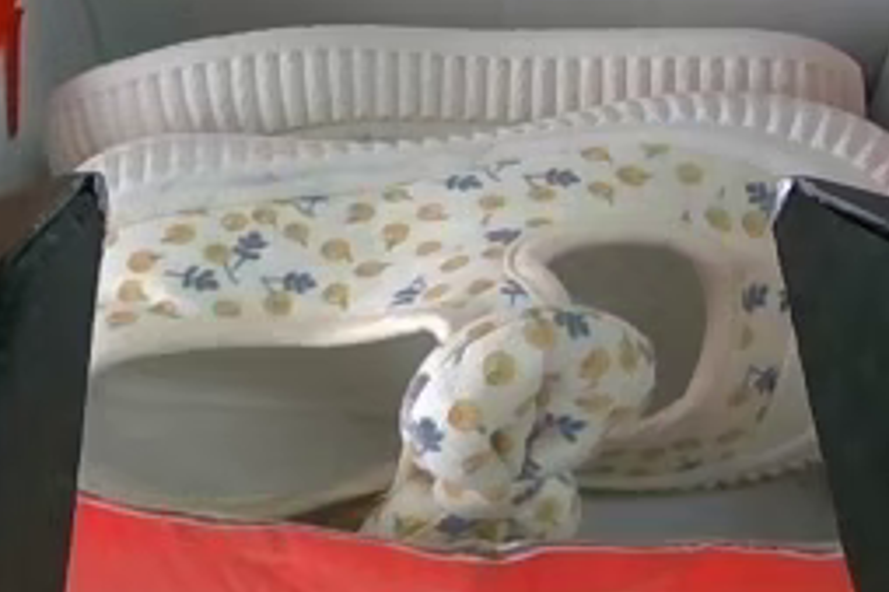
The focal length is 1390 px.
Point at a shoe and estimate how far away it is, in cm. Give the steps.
Location: (334, 82)
Endpoints: (47, 109), (836, 50)
Size in pixels = sqrt((836 - 47)^2 + (109 - 50)^2) = 791 px
Actual size: about 15.7 cm
Distance from the camera = focal length * actual size / size in pixels = 1390 * 15.7 / 791 = 27.6 cm
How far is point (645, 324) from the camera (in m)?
0.235
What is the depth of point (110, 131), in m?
0.278
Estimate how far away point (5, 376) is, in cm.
7.2
